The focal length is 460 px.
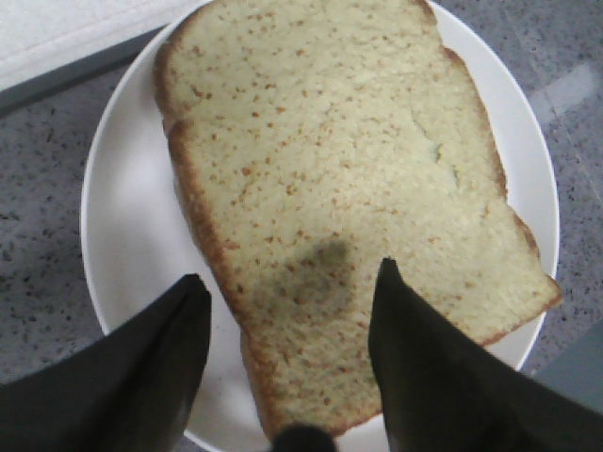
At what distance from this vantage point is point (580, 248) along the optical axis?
0.224m

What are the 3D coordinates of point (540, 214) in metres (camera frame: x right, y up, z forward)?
(0.101, -0.004, 0.198)

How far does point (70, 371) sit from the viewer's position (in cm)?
7.2

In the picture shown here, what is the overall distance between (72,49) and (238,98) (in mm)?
67

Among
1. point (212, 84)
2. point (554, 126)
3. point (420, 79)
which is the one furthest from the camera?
point (554, 126)

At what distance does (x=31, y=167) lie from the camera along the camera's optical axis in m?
0.163

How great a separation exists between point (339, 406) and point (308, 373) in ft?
0.048

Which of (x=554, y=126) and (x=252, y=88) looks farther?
(x=554, y=126)

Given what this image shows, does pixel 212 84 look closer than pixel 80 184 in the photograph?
Yes

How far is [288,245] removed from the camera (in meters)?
0.144

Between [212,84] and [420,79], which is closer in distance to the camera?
[212,84]

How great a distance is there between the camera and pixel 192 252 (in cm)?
17.0

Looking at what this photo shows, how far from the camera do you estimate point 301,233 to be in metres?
0.145

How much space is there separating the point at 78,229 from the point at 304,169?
0.084 meters

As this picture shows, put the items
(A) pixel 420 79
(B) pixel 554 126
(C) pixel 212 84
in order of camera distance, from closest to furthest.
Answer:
(C) pixel 212 84, (A) pixel 420 79, (B) pixel 554 126

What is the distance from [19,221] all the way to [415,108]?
0.142 meters

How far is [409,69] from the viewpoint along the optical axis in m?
0.160

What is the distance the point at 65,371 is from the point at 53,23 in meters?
0.136

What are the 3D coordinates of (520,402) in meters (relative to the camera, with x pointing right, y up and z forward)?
(0.032, -0.029, 0.068)

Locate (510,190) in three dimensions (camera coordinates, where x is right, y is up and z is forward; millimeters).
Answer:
(91, 6, 203)

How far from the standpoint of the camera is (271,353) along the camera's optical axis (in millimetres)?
141

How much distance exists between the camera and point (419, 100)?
0.160 meters

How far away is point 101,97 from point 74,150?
22 mm
